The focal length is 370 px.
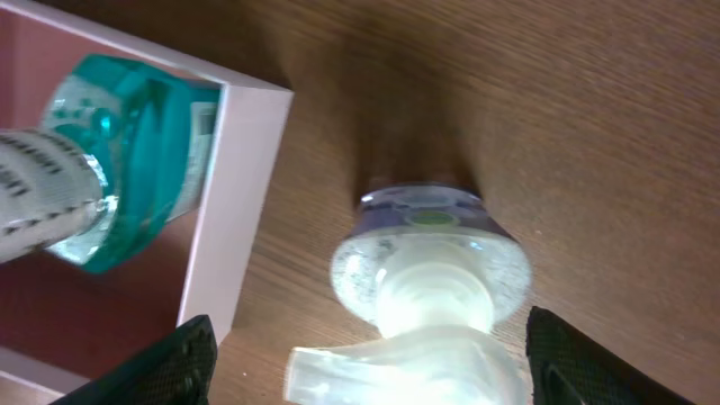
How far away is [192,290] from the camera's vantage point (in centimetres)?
17.7

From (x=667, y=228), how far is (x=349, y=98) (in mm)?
216

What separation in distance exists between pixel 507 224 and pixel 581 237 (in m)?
0.047

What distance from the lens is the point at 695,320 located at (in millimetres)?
240

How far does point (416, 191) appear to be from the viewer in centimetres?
21.1

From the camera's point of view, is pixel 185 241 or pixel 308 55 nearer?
pixel 308 55

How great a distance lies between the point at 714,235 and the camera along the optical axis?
225 mm

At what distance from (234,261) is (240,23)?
0.150 m

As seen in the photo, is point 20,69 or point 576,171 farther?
point 20,69

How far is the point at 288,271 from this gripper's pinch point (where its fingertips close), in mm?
179

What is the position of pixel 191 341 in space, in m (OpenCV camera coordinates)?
(-0.038, 0.032, 0.083)

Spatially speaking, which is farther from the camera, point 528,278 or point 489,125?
point 489,125

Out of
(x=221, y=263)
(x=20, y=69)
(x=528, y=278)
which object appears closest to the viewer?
(x=528, y=278)

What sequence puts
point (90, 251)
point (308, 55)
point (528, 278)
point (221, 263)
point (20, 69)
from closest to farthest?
point (90, 251) → point (528, 278) → point (221, 263) → point (308, 55) → point (20, 69)

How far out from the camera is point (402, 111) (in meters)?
0.228

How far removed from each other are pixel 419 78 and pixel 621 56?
11.4 cm

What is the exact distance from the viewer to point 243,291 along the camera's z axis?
27.5 cm

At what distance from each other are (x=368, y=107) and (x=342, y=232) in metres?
0.085

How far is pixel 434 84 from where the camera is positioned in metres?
0.222

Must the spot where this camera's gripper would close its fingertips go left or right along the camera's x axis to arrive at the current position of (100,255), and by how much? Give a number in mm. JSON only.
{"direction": "left", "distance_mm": 90}

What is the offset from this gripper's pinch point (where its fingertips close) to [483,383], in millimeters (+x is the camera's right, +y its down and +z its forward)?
(32, 10, -5)

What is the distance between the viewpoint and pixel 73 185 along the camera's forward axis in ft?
0.320

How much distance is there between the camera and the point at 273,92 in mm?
199

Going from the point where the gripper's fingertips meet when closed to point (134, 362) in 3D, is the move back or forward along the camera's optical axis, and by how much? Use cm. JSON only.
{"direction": "back", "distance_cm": 2.7}

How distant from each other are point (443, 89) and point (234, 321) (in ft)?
0.745

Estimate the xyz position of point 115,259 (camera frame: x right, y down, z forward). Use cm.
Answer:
(-9.0, 2.2, 13.5)

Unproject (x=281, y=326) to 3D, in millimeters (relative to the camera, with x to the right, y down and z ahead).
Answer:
(-57, 96, 279)
